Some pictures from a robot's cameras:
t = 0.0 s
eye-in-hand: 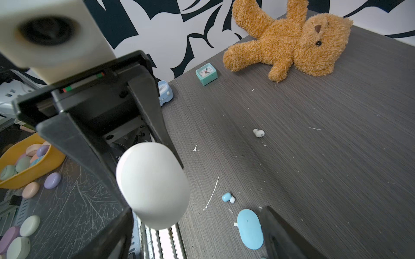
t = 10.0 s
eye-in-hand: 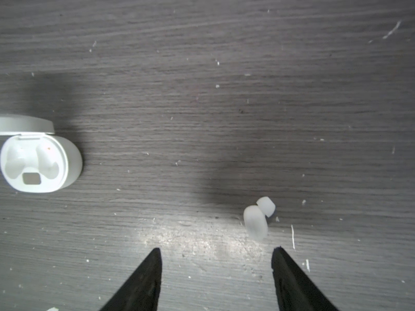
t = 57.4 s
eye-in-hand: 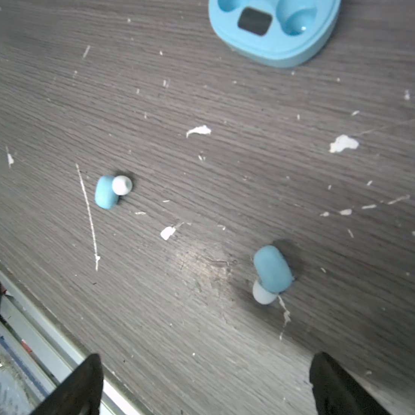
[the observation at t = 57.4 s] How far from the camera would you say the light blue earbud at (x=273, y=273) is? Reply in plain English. The light blue earbud at (x=273, y=273) has a depth from the camera of 11.8 cm.
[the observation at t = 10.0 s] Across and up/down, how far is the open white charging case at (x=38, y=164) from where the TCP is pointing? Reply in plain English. Centering the claw on the open white charging case at (x=38, y=164) means moving it 12.8 cm to the left and 2.7 cm up.
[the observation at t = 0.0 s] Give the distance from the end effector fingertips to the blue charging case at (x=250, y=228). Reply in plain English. Measured at the fingertips, my distance to the blue charging case at (x=250, y=228) is 22.5 cm.
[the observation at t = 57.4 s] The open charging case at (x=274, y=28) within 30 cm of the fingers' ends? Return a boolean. true
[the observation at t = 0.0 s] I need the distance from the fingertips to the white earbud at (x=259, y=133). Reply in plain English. From the end effector fingertips to the white earbud at (x=259, y=133) it is 30.9 cm.
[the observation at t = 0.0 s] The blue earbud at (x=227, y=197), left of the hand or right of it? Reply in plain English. To center on the blue earbud at (x=227, y=197), the arm must translate right.
